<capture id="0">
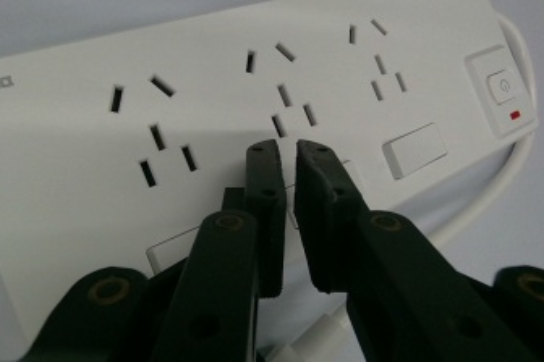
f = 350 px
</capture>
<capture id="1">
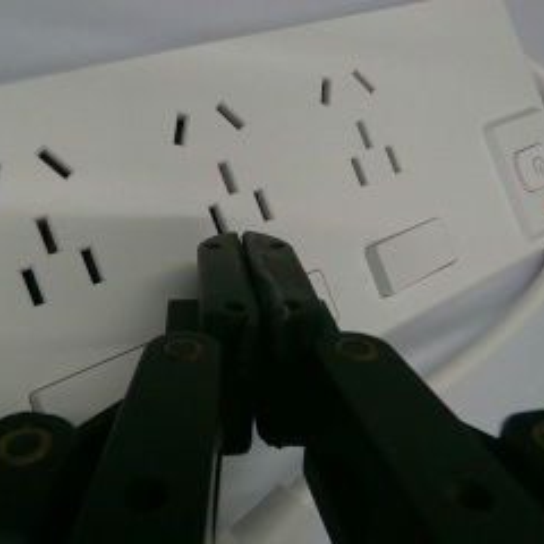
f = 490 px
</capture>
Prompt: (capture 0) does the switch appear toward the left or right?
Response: Right

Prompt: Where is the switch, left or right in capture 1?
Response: Right

